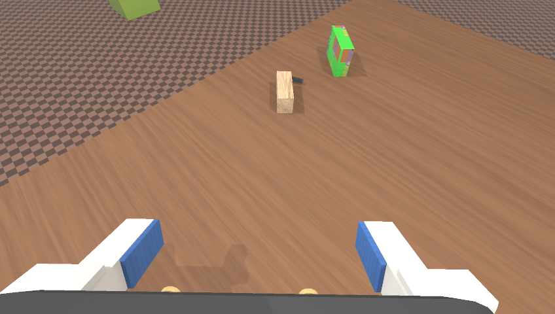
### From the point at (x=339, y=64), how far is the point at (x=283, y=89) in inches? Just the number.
6

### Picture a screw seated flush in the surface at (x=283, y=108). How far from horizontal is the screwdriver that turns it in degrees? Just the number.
0

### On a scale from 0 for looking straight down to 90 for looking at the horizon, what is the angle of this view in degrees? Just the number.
34

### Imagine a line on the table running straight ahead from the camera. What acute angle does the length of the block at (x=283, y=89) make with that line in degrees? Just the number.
3

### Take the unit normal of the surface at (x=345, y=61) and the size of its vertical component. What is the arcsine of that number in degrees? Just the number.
0

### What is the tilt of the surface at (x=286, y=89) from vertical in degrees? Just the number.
90

